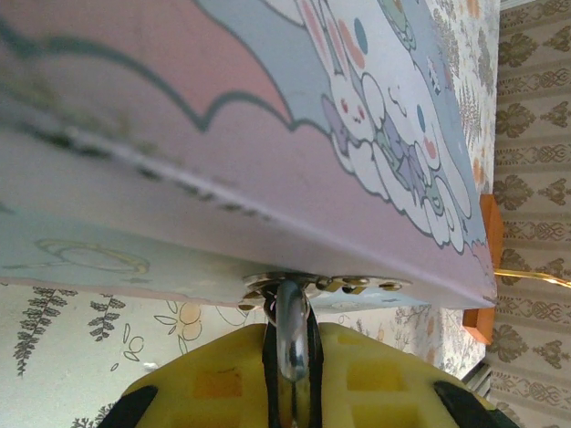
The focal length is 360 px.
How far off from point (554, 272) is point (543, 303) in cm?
5.8

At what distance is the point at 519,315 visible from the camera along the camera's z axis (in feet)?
2.090

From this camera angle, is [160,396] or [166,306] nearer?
[160,396]

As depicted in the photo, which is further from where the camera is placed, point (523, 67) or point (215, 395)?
point (523, 67)

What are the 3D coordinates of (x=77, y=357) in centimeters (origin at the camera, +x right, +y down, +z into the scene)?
(-6.8, 4.7, 11.6)

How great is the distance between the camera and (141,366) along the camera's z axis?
0.133m

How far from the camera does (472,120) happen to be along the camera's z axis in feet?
1.678

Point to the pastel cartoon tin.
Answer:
[268, 104]

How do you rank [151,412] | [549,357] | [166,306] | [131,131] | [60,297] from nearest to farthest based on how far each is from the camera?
[131,131] → [151,412] → [60,297] → [166,306] → [549,357]

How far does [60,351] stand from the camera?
4.42 inches

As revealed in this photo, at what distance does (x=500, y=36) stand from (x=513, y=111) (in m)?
0.164

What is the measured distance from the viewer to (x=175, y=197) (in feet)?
0.137

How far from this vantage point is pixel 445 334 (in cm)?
43.2

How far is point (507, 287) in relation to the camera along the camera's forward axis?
65.5 centimetres

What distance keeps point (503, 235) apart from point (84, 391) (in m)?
0.732

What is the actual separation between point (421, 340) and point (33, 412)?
1.138 feet

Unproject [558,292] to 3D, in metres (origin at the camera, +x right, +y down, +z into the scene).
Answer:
(0.473, 0.136, 0.604)

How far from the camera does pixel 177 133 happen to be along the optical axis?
0.039 meters
